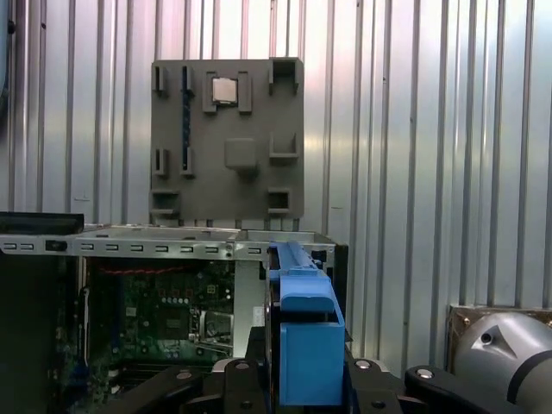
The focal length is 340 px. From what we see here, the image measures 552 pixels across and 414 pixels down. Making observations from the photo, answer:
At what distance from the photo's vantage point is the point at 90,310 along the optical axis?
388 millimetres

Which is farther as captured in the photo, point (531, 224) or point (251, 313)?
point (531, 224)

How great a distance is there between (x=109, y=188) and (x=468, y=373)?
0.54m

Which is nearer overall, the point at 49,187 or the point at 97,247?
the point at 97,247

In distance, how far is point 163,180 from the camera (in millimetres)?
465

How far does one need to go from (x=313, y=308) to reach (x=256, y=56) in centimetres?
43.9

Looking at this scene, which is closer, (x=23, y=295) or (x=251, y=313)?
(x=251, y=313)

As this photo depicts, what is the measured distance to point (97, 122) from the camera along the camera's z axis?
1.555 feet

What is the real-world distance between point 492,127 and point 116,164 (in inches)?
20.85

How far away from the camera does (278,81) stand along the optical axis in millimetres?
465

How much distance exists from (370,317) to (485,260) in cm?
18.2

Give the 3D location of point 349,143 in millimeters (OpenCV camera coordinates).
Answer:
(105, -94, 477)

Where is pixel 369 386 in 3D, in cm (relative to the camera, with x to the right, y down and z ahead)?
(2.8, 5.2, 9.9)

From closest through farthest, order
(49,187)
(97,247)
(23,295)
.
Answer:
(97,247)
(23,295)
(49,187)

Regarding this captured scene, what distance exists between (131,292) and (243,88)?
0.31 meters

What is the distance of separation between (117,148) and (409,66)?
0.42 m

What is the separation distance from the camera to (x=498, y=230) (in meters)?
0.48

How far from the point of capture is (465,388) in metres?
0.10

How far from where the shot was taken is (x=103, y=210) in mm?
475

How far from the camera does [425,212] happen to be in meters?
0.48

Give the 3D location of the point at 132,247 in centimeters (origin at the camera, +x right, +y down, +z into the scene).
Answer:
(-12.5, 3.3, 30.1)

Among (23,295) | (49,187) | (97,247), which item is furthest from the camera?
(49,187)

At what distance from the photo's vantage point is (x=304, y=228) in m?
0.48
